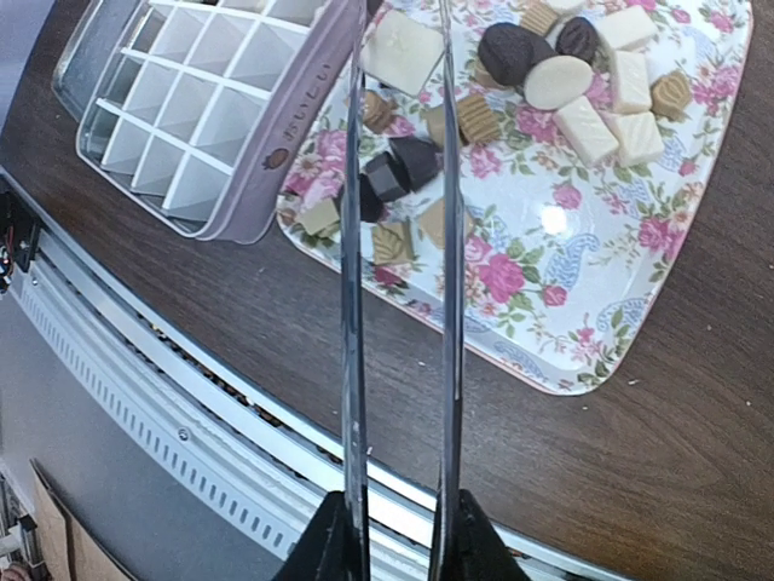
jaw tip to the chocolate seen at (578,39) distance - 0.235 meters
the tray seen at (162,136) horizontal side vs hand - Left
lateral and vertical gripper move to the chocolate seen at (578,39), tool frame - Right by 0.101 meters, up by 0.139 meters
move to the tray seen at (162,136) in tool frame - Left by 0.150 meters, up by 0.086 meters, forward by 0.180 meters
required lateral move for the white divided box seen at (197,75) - Left
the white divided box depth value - 0.216 meters
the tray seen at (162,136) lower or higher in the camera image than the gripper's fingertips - Higher
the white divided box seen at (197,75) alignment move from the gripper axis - Left by 0.125 meters, up by 0.123 meters
